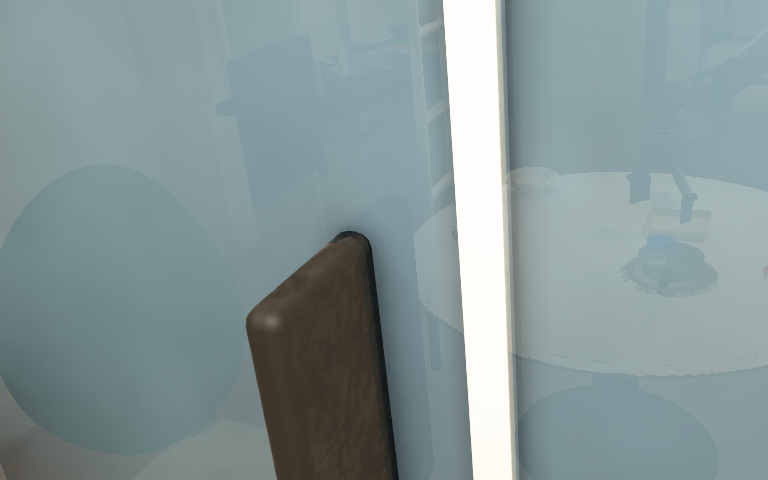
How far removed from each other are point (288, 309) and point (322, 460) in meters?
0.195

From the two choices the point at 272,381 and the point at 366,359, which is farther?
the point at 366,359

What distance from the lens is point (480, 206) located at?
0.747m

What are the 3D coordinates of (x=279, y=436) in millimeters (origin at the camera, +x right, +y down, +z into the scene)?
(-110, 207, 763)

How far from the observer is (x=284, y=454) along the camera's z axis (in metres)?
0.771

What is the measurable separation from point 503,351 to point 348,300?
0.184m

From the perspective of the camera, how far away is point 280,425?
75.5cm

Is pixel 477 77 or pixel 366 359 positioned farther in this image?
pixel 366 359

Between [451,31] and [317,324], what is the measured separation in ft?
1.075

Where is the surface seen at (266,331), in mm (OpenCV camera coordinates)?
(-115, 90, 709)

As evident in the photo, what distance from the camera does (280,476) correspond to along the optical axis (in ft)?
2.596

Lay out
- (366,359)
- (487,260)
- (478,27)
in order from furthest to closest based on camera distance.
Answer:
1. (366,359)
2. (487,260)
3. (478,27)

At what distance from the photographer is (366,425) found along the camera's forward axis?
904 mm

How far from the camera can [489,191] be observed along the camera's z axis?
2.414 ft

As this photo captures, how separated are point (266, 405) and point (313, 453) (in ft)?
0.267

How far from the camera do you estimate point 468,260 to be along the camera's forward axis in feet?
2.558

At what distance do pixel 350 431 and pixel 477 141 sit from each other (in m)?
0.381

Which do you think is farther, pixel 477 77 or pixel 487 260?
pixel 487 260

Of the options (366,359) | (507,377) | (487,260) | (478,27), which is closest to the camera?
(478,27)

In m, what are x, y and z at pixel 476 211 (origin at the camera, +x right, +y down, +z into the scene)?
(0.096, -0.030, 0.751)

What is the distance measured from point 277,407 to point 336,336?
10.7 cm

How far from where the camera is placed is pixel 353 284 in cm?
83.7

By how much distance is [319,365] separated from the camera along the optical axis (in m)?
0.780
